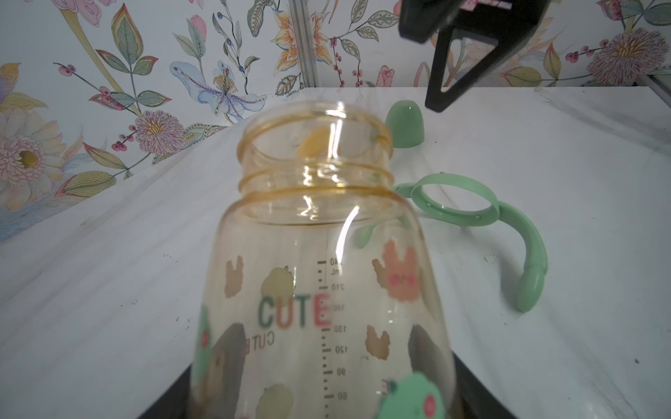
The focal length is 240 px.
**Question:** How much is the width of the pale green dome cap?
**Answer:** ~47 millimeters

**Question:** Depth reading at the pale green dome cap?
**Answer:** ~325 millimeters

